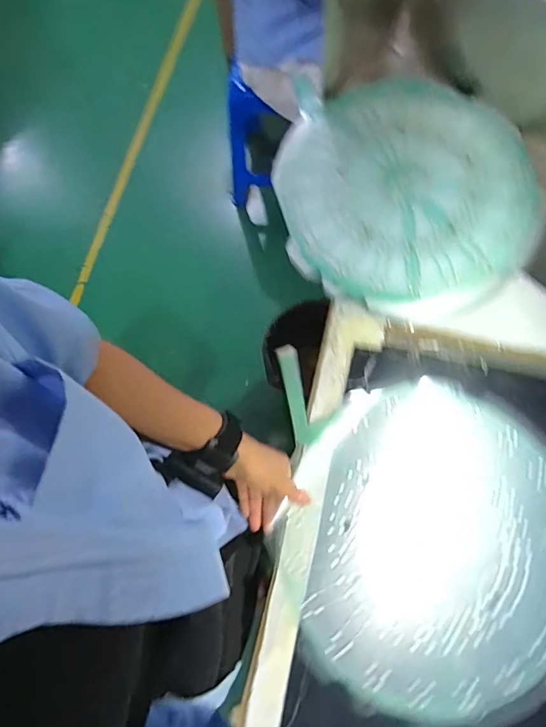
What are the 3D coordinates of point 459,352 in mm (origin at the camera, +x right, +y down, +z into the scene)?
(245, -15, 566)

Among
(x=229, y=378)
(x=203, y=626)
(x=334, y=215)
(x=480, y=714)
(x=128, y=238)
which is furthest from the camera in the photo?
(x=128, y=238)

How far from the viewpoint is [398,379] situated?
0.564 metres

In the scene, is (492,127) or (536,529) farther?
(492,127)

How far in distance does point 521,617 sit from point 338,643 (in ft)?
0.669

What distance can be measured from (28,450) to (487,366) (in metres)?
0.530

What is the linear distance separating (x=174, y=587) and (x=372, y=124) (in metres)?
0.650

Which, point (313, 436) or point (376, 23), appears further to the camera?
point (376, 23)

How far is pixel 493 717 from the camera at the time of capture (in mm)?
453

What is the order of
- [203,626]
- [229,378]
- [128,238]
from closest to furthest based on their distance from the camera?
[203,626]
[229,378]
[128,238]

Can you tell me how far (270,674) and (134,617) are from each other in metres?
0.356

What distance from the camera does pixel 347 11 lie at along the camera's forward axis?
24.89 inches

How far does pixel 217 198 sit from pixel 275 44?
678mm

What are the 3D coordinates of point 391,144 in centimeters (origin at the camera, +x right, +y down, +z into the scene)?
(17.1, -31.6, 62.1)

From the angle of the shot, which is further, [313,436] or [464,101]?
[464,101]

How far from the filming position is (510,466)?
526mm

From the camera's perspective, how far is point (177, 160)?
1.696m

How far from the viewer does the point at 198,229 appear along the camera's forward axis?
1.686 meters

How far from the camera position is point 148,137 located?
173.6 cm

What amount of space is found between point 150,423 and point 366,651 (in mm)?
346

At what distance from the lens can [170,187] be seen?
170.4cm

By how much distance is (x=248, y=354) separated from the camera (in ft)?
4.644

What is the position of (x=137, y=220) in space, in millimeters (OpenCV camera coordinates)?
(-538, -569, 1712)
